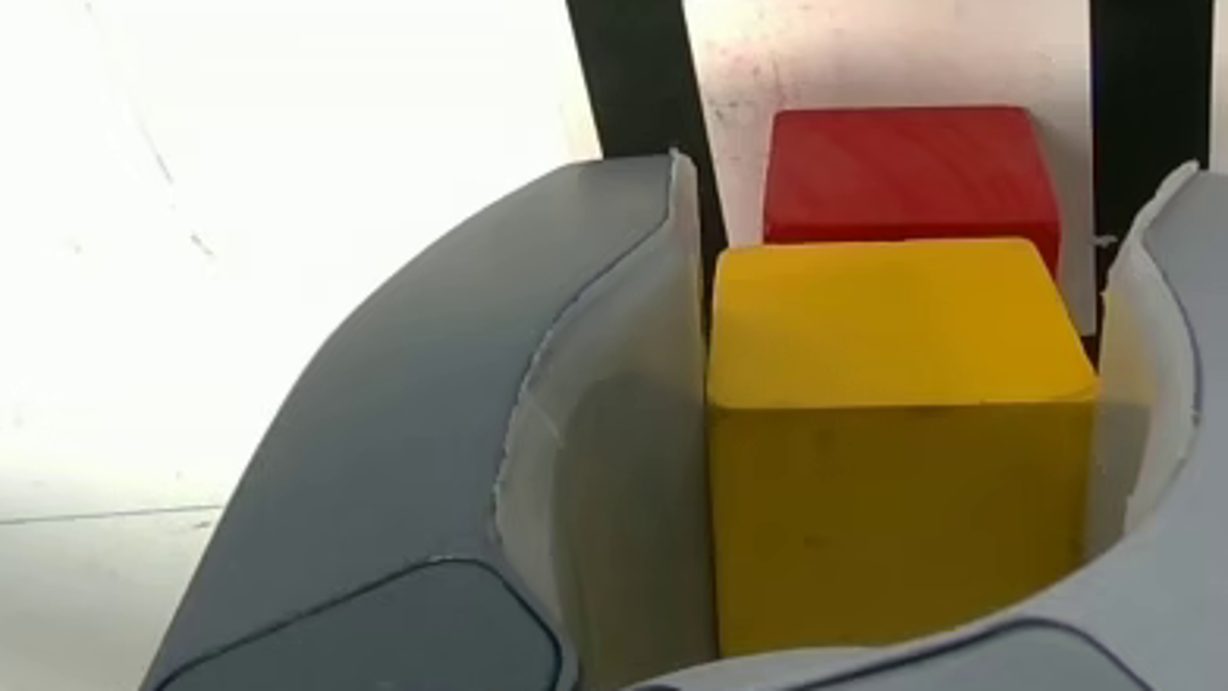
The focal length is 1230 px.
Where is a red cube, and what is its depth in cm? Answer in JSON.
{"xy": [868, 171], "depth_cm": 17.7}
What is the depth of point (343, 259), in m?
0.22
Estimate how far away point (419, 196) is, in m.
0.21
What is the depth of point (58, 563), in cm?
27.0
